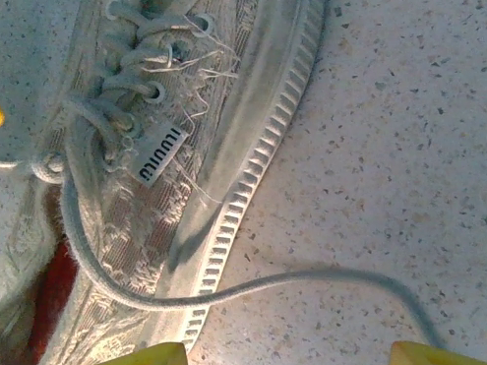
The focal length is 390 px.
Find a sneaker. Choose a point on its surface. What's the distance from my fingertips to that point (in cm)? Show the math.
Where the fingertips would meet: at (287, 361), depth ≈ 9.3 cm
Sneaker: at (183, 86), depth ≈ 13.9 cm
Ahead = object depth − fingertip depth = 13.9 − 9.3 = 4.6 cm
Right of the fingertips ≈ -3.7 cm
Down from the fingertips ≈ -8.3 cm
Total distance = √(ahead² + right² + down²) = √(4.6² + (-3.7)² + (-8.3)²) = 10.2 cm
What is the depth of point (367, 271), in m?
0.166
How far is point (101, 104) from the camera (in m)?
0.123
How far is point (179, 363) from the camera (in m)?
0.088
